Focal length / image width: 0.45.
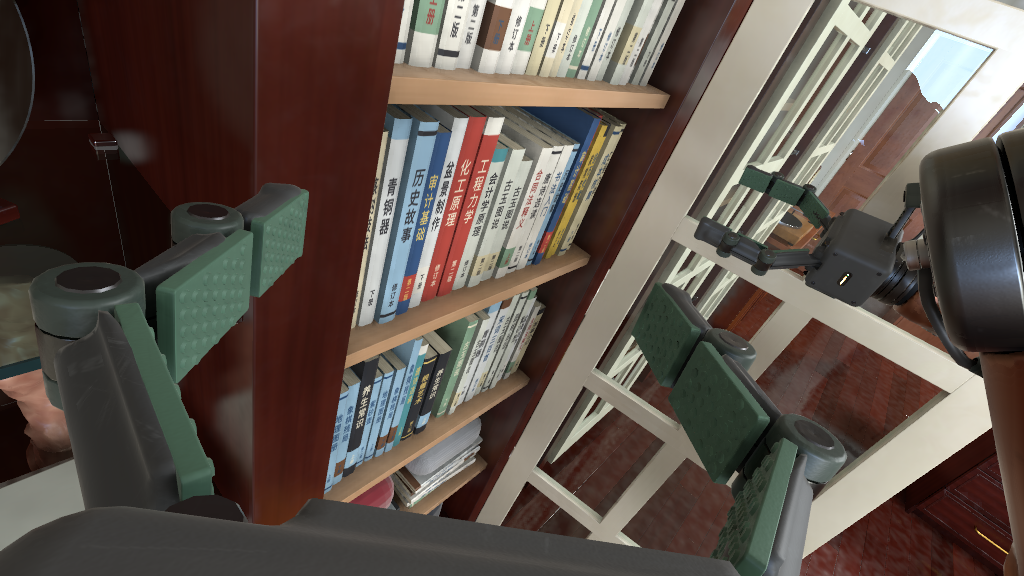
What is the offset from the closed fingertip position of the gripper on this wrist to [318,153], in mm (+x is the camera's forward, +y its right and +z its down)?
(132, -113, -81)

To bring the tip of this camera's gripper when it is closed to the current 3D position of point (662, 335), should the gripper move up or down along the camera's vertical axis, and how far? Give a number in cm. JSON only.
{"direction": "down", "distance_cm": 2.2}

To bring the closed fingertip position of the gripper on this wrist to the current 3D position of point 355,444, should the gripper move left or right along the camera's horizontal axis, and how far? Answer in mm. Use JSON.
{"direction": "left", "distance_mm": 217}

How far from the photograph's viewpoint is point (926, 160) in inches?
8.84

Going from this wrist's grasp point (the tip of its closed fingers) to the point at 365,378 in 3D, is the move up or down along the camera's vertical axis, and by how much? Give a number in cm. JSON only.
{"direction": "down", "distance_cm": 12.0}

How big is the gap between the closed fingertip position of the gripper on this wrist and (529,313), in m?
0.73

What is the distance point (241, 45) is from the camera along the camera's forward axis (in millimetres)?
249

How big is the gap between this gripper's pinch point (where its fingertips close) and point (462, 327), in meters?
0.59

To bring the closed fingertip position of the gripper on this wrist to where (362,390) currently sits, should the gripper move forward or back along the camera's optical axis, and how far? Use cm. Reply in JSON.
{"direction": "forward", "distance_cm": 44.5}

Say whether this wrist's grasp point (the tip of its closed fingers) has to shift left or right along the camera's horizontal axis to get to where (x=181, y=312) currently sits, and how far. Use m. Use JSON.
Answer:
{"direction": "left", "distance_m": 0.058}

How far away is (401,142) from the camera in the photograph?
415 millimetres

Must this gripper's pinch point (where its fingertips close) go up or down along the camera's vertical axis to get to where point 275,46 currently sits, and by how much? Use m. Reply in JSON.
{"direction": "up", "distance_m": 0.121}

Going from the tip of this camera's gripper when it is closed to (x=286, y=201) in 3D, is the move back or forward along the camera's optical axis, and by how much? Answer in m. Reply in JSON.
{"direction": "back", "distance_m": 0.025}

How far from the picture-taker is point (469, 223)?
1.856ft

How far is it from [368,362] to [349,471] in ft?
0.81

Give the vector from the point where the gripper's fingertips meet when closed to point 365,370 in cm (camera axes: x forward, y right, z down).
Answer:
(42.2, -17.3, 10.8)

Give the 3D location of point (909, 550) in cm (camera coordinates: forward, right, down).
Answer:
(213.0, 178.3, 117.8)

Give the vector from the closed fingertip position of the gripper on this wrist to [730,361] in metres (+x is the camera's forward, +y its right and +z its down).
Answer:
(-0.033, 0.073, 0.026)
